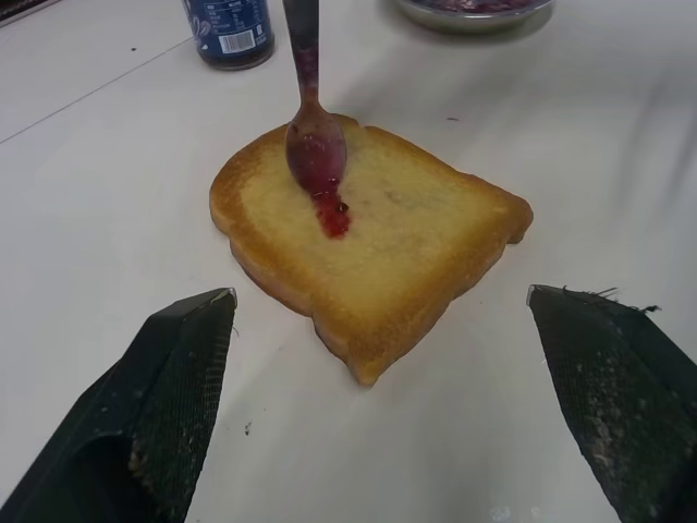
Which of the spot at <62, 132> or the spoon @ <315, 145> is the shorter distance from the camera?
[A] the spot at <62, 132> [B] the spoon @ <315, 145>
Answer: [B]
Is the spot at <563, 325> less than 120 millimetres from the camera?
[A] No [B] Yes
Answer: [B]
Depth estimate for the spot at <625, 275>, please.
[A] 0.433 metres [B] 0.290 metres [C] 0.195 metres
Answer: [C]
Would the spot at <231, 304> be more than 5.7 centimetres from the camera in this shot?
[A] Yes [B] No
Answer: [A]
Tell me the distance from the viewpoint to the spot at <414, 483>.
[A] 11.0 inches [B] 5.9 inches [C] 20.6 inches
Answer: [B]
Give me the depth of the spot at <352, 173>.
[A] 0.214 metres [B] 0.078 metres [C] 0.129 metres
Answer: [A]
